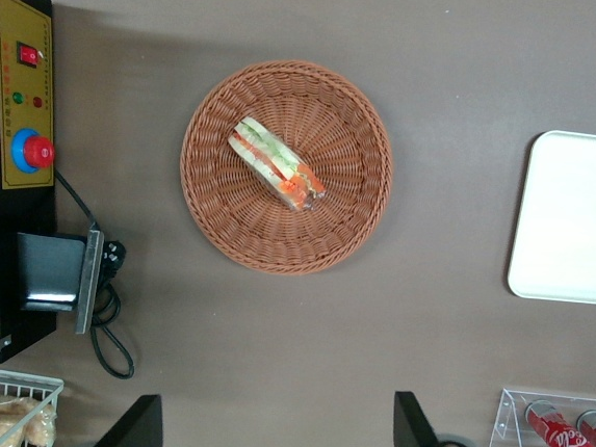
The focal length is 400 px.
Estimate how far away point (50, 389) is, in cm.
65.0
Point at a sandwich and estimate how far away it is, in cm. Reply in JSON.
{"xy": [277, 165], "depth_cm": 49.0}
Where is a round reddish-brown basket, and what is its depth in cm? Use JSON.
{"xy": [224, 228], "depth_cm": 59.1}
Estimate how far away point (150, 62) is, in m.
0.581
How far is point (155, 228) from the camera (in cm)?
62.2
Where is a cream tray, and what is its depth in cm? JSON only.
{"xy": [581, 232], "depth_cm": 64.2}
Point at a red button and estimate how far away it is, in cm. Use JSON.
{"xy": [40, 152], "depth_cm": 52.8}
